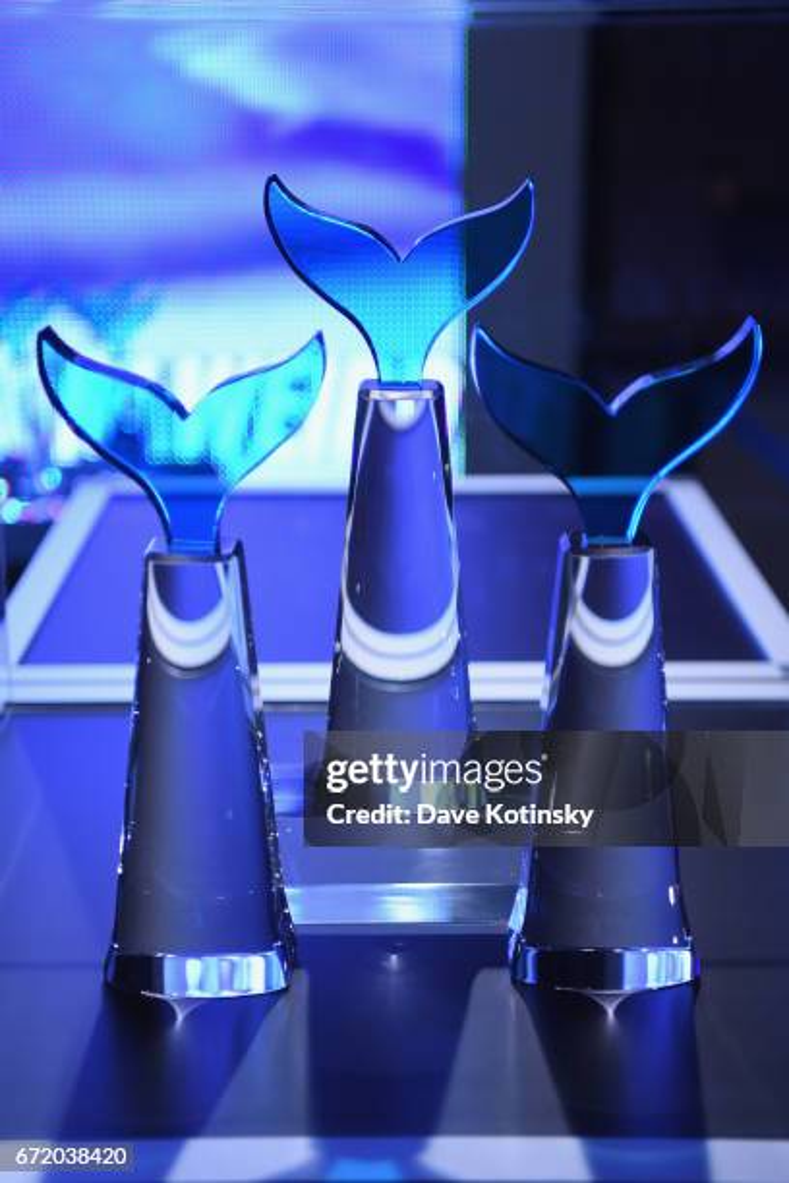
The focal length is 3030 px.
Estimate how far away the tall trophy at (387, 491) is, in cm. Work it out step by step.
Endpoints: (370, 229), (356, 733)
Real span ~ 22.2 cm
Span in pixels = sqrt((370 - 356)**2 + (733 - 229)**2) = 504 px
Distance from the camera = focal length * real span / span in pixels = 3030 * 22.2 / 504 = 133.5 cm
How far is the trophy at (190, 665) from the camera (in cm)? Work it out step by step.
Endpoints: (174, 394), (152, 998)
Real span ~ 26.0 cm
Span in pixels = sqrt((174 - 152)**2 + (998 - 394)**2) = 604 px
Distance from the camera = focal length * real span / span in pixels = 3030 * 26.0 / 604 = 130.4 cm
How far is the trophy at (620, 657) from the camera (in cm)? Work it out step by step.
Endpoints: (620, 389), (650, 992)
Real span ~ 26.1 cm
Span in pixels = sqrt((650 - 620)**2 + (992 - 389)**2) = 604 px
Distance from the camera = focal length * real span / span in pixels = 3030 * 26.1 / 604 = 130.9 cm
